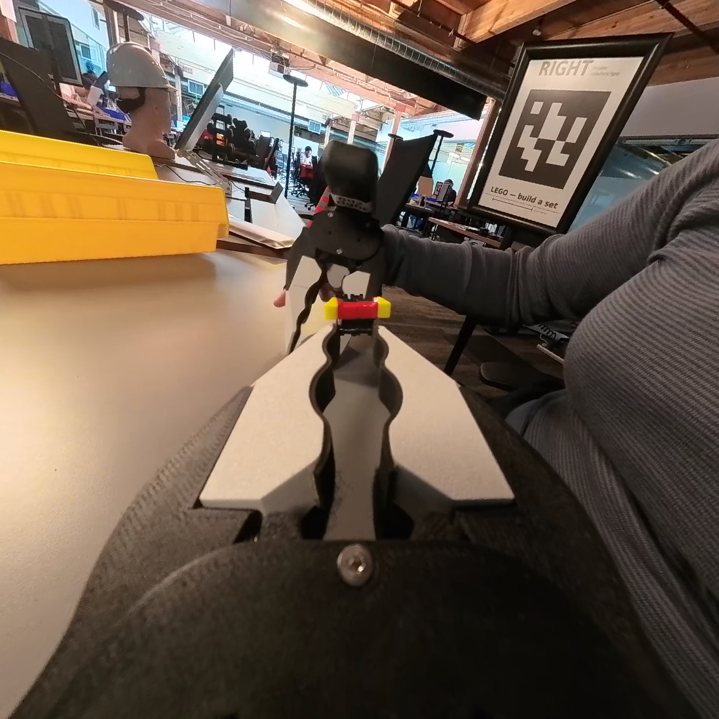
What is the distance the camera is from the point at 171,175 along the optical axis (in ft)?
3.599

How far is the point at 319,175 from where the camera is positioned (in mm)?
4057

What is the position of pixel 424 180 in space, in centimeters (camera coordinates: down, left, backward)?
(-249.4, -90.9, -419.8)

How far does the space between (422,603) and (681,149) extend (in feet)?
22.674

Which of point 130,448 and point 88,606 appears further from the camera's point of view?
point 130,448

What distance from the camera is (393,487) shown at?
7.6 cm

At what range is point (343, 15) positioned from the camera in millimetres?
4259

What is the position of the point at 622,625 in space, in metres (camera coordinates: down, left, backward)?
(0.041, -0.041, -0.047)

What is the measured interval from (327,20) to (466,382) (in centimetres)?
573.6

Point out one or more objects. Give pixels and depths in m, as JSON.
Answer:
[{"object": "yellow bin", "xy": [97, 209], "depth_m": 0.361}, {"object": "framed sign", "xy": [564, 128], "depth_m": 0.587}, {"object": "small lego assembly", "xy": [357, 316], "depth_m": 0.144}]

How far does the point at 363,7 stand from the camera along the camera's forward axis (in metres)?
4.385

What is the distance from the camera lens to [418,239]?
0.398 meters

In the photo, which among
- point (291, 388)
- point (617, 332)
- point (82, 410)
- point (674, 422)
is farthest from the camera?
point (617, 332)

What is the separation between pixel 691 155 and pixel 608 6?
5.984 m

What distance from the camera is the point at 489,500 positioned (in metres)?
0.064

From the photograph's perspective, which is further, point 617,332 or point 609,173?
point 609,173

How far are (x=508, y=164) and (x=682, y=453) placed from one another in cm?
72.6

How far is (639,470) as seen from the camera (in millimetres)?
186
